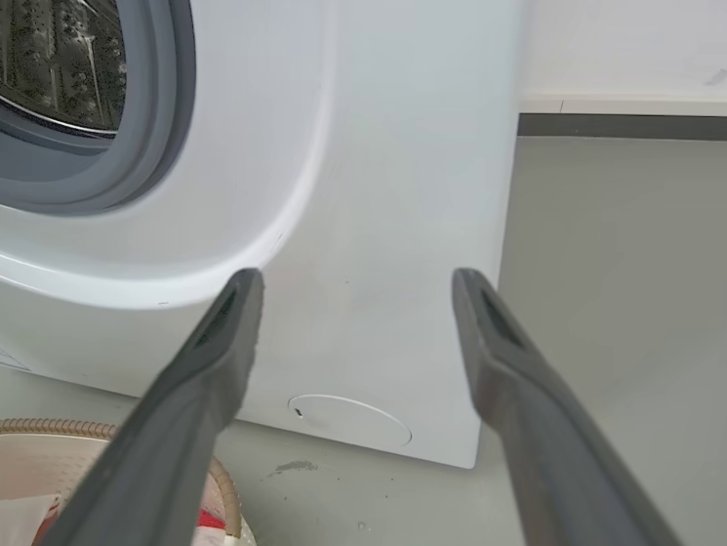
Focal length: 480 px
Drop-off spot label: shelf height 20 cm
Judging from the image, how far is the machine located at [362, 152] from the dark skirting located at [705, 129], in mm? Use a full sentence.
Answer:
The direct distance between the machine located at [362, 152] and the dark skirting located at [705, 129] works out to 780 millimetres.
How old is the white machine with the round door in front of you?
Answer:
I can't tell its age from this photo.
Pixel [393, 20] is how far from the camera, in mm? Use a full sentence.
Answer:
From the viewpoint of this photo, pixel [393, 20] is 158 millimetres away.
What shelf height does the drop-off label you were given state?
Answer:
The label states a shelf height of 20 cm.
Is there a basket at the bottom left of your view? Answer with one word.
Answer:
Yes
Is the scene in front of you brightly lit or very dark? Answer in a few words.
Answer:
Fairly brightly lit
